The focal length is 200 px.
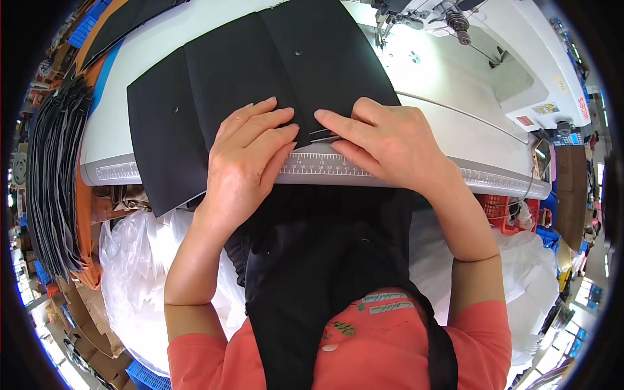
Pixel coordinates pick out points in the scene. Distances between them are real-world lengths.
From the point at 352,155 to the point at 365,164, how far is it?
0.016m

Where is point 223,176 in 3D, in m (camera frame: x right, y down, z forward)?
(-0.078, -0.022, 0.160)

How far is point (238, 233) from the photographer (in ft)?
1.443

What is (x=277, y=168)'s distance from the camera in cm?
19.4

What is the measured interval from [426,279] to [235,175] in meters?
0.503

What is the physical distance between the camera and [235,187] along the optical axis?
0.162 m

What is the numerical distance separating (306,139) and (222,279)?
43.0 cm

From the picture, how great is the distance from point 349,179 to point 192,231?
202mm

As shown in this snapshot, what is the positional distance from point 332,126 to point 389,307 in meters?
0.222

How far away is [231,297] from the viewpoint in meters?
0.445

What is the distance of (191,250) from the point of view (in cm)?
20.2

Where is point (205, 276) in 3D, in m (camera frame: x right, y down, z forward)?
(-0.149, 0.103, 0.233)

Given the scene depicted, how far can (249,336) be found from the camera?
181 millimetres

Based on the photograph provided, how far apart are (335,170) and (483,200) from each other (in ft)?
2.133

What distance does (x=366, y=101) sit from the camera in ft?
0.538

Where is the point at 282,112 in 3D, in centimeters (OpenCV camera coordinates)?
(-3.1, -9.0, 18.6)

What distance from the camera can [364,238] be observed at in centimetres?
37.2

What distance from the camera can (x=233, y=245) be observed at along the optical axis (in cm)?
45.2
